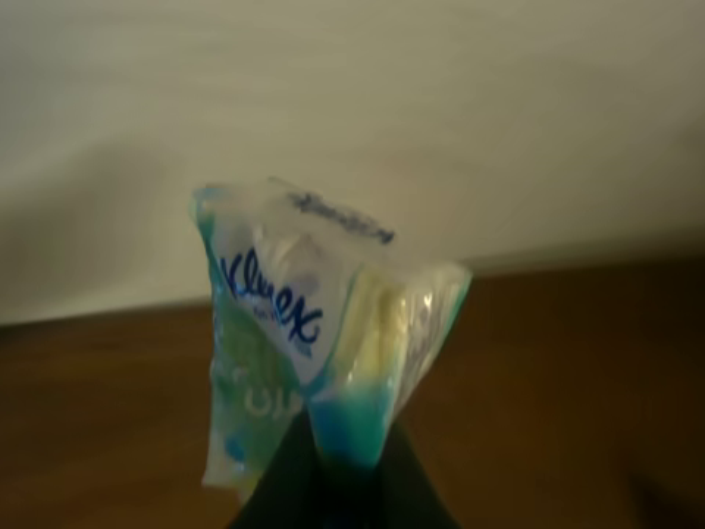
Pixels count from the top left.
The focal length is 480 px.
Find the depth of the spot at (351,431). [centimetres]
Roughly 7.1cm.
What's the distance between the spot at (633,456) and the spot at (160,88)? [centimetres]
Roughly 38.1cm.
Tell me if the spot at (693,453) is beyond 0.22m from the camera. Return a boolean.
True
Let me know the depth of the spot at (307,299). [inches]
Roughly 3.0in.
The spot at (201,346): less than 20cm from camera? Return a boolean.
False
